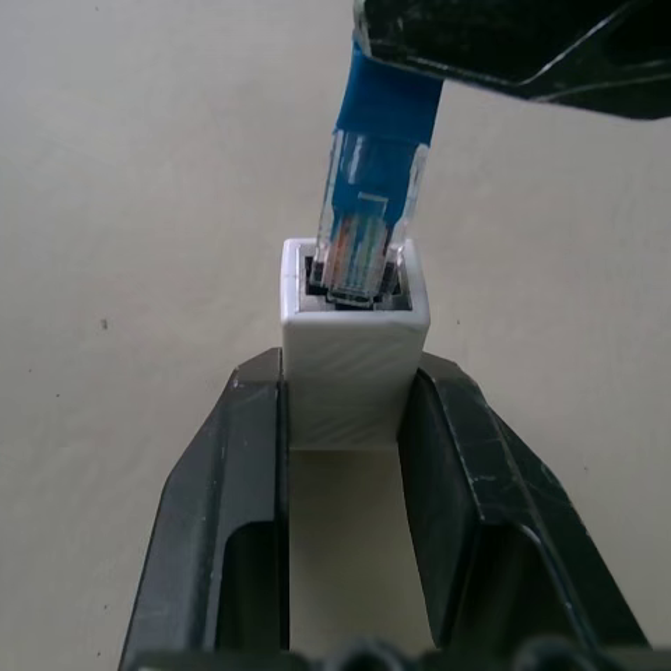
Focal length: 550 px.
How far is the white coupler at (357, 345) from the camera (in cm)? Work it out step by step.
True size: about 2.0 cm
Opposite edges: (283, 344), (424, 346)
Size in the image = sqrt((424 - 283)^2 + (346 - 344)^2) = 141 px
Distance = focal length * true size / size in the image = 550 * 2.0 / 141 = 7.8 cm
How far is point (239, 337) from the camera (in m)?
0.112
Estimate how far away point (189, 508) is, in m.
0.064
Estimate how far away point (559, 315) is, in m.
0.120
